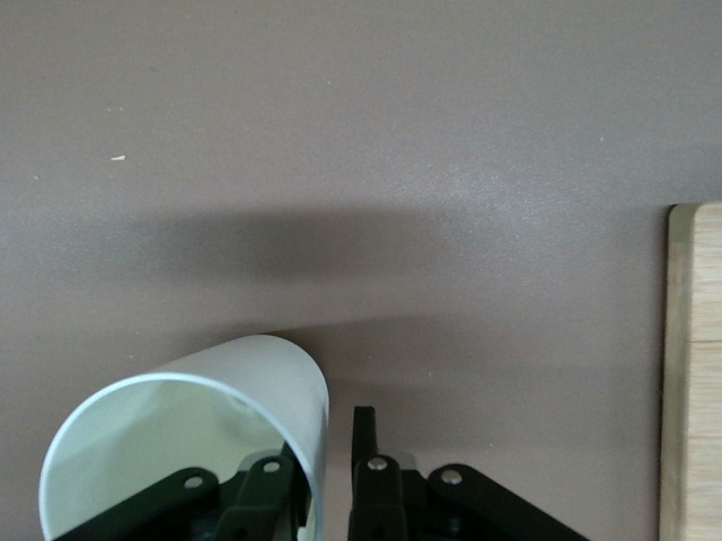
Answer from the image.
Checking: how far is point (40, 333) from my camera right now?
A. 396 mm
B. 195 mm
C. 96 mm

B

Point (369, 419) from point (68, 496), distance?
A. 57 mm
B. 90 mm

B

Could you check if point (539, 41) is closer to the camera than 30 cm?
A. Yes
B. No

A

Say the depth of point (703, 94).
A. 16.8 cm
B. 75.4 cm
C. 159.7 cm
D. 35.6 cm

A

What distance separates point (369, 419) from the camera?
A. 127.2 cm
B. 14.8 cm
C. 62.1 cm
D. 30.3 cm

B

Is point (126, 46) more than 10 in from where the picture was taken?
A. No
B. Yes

A

